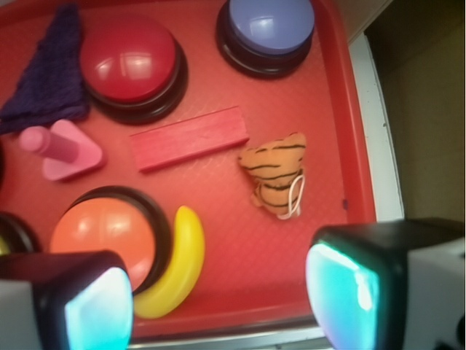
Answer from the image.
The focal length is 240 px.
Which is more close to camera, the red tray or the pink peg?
the pink peg
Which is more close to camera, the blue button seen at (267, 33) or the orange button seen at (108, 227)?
the orange button
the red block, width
2.9 cm
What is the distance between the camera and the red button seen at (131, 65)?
16.5 cm
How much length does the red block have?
9.0 cm
